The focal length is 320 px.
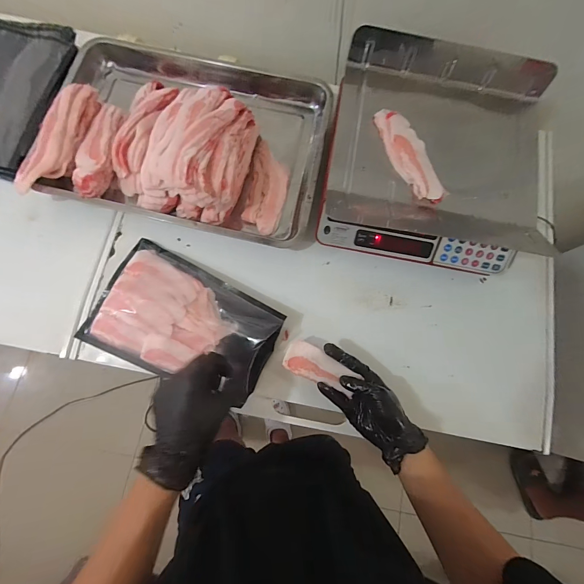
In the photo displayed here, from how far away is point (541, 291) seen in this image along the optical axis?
58.6 cm

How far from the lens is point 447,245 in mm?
555

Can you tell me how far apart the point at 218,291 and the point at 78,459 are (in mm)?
1504

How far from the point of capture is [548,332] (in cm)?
57.6

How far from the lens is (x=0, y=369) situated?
1.783 metres

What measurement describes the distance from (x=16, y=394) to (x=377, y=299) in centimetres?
165.3

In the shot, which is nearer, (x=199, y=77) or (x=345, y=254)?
(x=345, y=254)

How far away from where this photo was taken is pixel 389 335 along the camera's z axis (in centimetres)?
57.5

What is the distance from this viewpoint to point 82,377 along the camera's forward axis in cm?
150.4

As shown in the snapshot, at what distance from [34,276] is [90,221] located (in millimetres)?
139

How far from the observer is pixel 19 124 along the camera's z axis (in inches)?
23.17

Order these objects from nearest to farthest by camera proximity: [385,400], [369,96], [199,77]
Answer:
[385,400]
[369,96]
[199,77]

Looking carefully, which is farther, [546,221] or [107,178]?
[546,221]

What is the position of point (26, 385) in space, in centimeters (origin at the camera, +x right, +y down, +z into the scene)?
(-117.9, 41.3, 142.2)

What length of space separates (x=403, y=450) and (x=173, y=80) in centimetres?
78.7

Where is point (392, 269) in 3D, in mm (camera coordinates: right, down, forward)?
(182, -40, 582)

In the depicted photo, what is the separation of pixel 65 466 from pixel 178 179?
1622mm

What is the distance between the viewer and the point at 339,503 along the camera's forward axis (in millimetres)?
431

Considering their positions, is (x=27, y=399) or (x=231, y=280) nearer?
(x=231, y=280)

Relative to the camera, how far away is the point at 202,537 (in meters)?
0.496

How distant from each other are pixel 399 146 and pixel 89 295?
1.889ft

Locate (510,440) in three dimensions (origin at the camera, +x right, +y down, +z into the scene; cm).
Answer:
(36.6, 24.9, 53.9)

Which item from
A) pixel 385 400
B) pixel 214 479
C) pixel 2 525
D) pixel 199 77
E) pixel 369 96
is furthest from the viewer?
pixel 2 525
